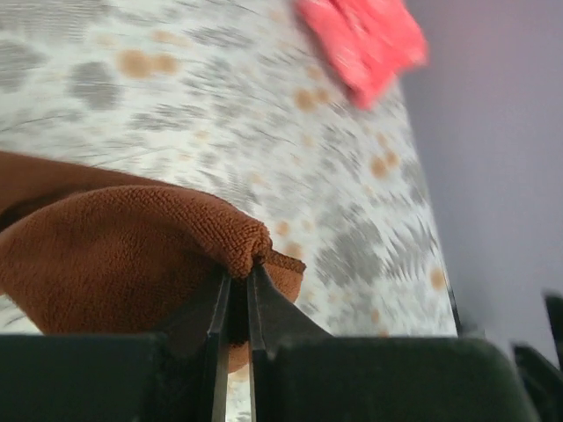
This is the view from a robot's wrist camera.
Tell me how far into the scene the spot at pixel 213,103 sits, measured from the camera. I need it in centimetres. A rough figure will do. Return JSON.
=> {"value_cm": 51}
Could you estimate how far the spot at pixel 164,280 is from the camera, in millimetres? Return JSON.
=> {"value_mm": 132}
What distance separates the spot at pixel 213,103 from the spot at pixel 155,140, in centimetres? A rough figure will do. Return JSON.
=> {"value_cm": 10}
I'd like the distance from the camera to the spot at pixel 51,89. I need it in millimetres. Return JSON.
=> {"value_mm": 394}
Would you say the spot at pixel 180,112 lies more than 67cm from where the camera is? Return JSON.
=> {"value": false}
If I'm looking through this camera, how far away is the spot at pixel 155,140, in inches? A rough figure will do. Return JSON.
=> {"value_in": 18}
